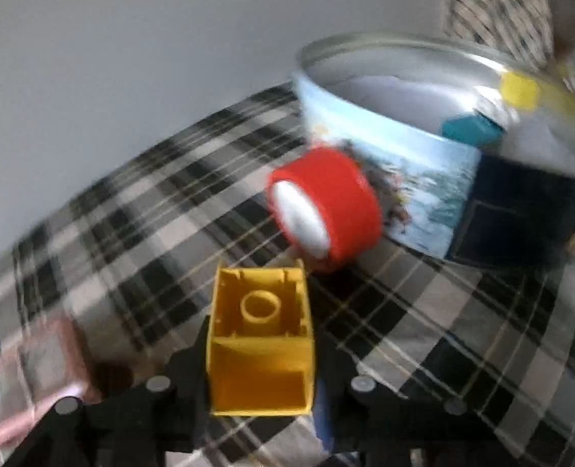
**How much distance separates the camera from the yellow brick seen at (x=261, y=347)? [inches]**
Roughly 3.5 in from the viewpoint.

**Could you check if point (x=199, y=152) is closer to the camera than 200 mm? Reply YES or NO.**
NO

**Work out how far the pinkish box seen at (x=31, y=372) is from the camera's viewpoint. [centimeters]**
Estimated at 9.3 cm.

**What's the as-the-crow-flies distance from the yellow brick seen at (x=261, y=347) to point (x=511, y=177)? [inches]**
About 4.7 in.

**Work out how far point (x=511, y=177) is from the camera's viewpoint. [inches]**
Its depth is about 4.1 in.

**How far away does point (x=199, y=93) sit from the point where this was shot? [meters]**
It's about 0.277 m away.

